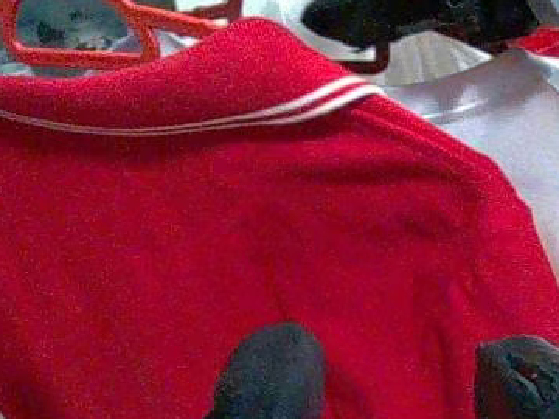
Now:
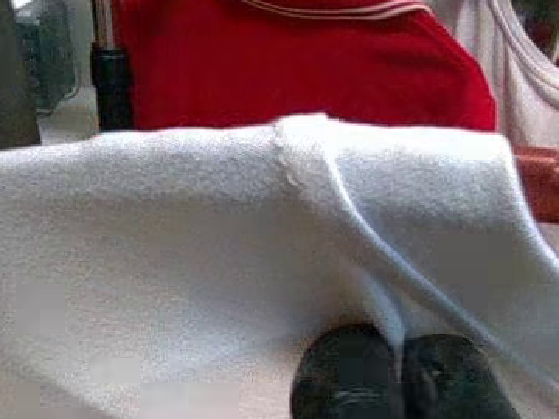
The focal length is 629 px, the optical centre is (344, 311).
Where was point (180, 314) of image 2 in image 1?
out of view
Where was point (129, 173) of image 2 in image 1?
out of view
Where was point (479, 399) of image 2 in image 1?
on the gripper
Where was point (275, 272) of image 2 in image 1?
out of view
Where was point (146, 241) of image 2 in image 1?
out of view
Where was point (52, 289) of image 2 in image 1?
out of view
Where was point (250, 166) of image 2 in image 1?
out of view
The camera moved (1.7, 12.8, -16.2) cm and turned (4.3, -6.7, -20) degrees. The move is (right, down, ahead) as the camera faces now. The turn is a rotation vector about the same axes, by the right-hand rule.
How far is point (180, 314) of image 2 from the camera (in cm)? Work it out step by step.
In image 1: out of view, so can't triangulate
Estimated depth ≈ 9.8 cm
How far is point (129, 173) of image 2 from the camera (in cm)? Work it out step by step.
In image 1: out of view, so can't triangulate
Estimated depth ≈ 8.2 cm
